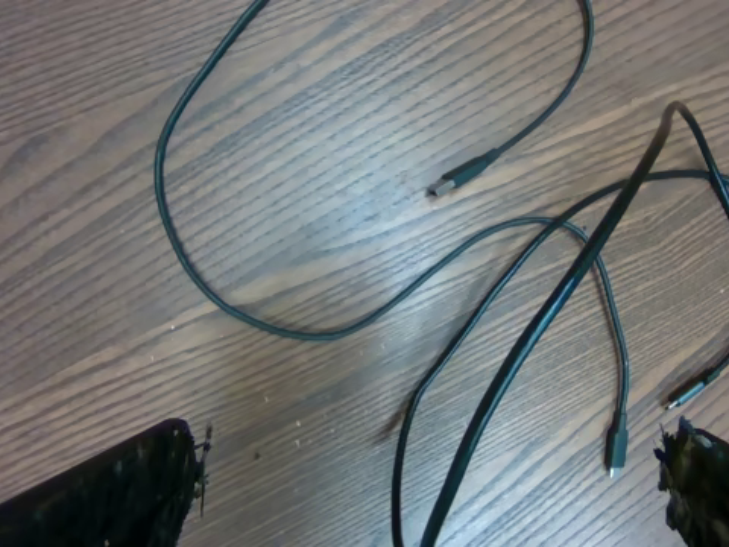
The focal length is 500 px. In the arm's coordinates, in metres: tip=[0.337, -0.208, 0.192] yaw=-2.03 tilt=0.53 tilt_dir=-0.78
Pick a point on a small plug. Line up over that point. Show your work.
Small plug: pixel (617, 438)
Spot straight below the gripper: (375, 347)
Gap right in the picture ≈ 0.152 m
Gap up in the picture ≈ -0.059 m
Picture right, in the arm's axes = (cos(yaw), sin(yaw)) = (cos(-2.03), sin(-2.03)) = (-0.443, -0.896)
Picture up, in the arm's axes = (-sin(yaw), cos(yaw)) = (0.896, -0.443)
Move = gap right × picture right + gap up × picture up = 0.152 × (-0.443, -0.896) + (-0.059) × (0.896, -0.443) = (-0.120, -0.110) m
New position = tip + move = (0.337, -0.208) + (-0.120, -0.110) = (0.217, -0.318) m
Distance to move = √((-0.120)² + (-0.110)²) = 0.163 m
Lined up to begin with (within 0.02 m)? 0.163 ≥ 0.02, so no
